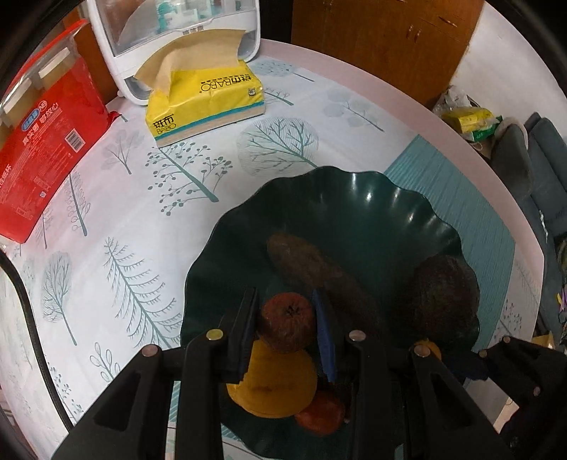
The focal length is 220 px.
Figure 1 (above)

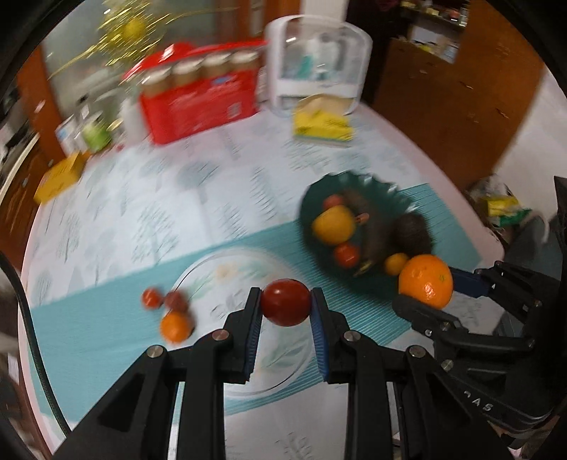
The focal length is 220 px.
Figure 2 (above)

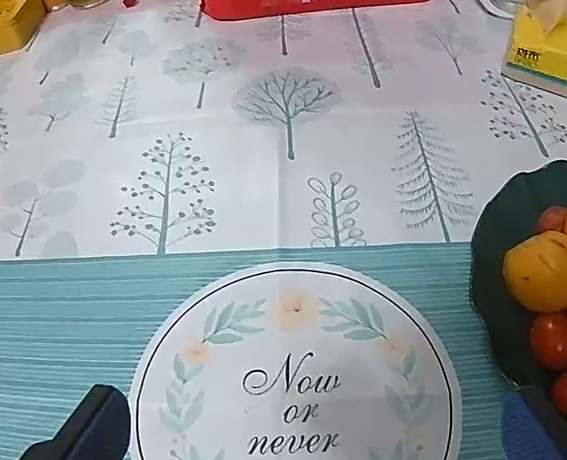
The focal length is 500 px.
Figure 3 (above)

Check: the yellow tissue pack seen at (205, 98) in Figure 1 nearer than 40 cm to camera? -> Yes
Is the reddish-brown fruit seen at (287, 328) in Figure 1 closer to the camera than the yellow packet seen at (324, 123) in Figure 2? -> Yes
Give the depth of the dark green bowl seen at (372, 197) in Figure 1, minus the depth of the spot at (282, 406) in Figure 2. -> -3.3 cm
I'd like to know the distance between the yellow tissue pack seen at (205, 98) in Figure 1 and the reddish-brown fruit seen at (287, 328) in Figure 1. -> 22.0 cm
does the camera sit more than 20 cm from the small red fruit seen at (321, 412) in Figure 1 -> No
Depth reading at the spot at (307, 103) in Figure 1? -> 24.4 cm
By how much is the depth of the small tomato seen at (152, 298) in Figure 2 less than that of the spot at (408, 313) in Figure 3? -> 7.4 cm
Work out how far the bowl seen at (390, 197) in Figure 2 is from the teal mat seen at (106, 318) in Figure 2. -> 51.8 cm
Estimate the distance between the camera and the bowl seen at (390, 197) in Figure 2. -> 36.4 cm
